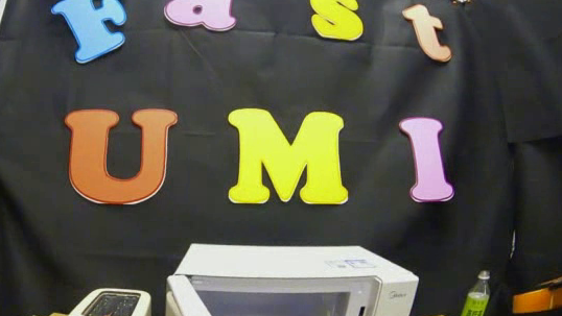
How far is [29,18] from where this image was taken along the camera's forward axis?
750 millimetres

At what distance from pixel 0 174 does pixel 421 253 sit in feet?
4.01

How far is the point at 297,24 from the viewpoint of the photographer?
1.00 metres

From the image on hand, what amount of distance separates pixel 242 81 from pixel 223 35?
174mm

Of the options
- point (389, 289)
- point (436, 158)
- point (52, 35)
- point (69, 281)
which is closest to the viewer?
point (389, 289)

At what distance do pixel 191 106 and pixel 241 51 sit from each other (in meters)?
0.25

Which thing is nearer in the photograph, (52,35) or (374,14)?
(52,35)

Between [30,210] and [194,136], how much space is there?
0.49 m

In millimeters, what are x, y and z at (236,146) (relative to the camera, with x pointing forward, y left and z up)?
(883, 116, 34)

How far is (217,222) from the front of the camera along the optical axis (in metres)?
0.83

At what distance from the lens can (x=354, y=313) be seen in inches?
18.66

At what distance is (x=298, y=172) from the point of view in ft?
2.97

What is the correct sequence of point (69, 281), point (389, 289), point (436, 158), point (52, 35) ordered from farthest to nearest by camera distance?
point (436, 158)
point (52, 35)
point (69, 281)
point (389, 289)

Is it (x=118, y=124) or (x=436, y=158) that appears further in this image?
(x=436, y=158)

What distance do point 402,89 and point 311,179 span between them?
0.46m

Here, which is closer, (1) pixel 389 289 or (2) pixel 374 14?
(1) pixel 389 289

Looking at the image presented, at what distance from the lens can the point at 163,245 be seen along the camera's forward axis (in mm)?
772

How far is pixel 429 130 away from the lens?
100.4 centimetres

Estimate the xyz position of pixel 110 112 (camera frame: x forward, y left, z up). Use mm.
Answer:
(796, 441, 151)

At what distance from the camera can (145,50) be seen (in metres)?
0.86

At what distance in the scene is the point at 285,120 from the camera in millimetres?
931

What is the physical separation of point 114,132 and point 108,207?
0.23 meters

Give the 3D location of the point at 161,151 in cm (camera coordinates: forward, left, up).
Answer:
(82.1, 30.6, 2.1)
